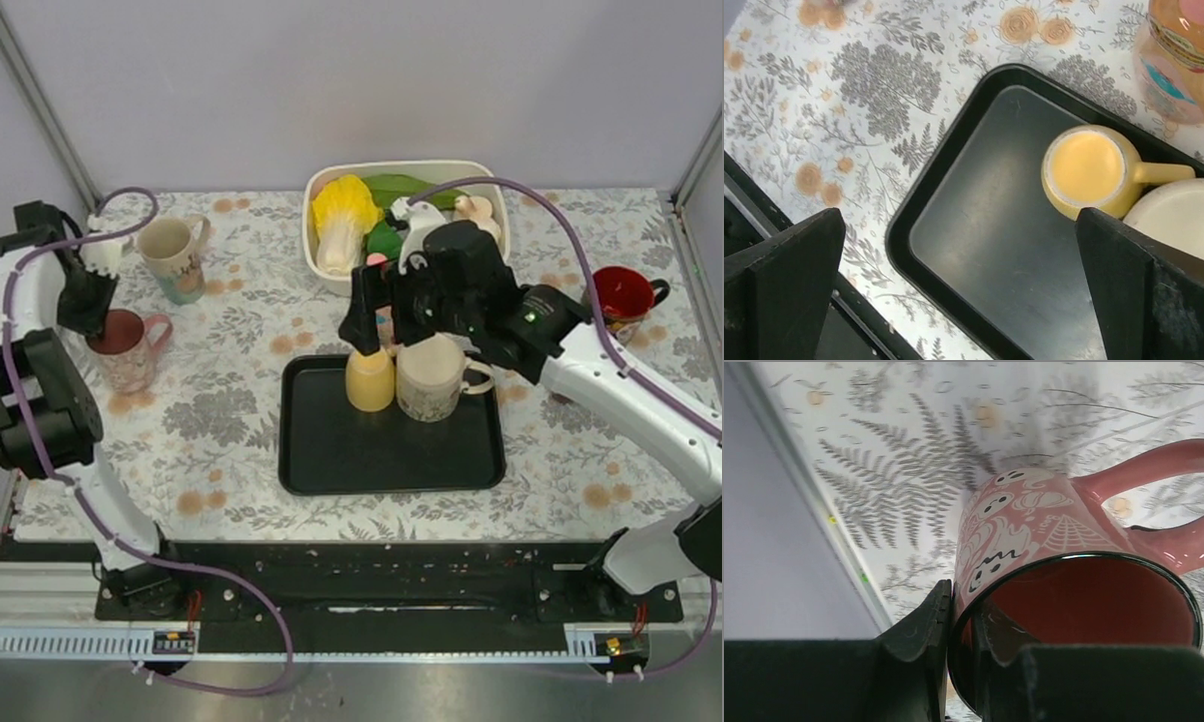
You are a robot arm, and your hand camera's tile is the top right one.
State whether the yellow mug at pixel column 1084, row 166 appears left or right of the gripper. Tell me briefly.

Right, as far as I can tell.

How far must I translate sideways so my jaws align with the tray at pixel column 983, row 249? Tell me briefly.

My estimate is 2.2 centimeters to the right.

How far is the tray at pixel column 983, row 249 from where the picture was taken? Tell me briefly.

The depth is 41.6 centimeters.

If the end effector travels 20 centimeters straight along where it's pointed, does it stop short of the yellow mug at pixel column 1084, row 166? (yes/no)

No.

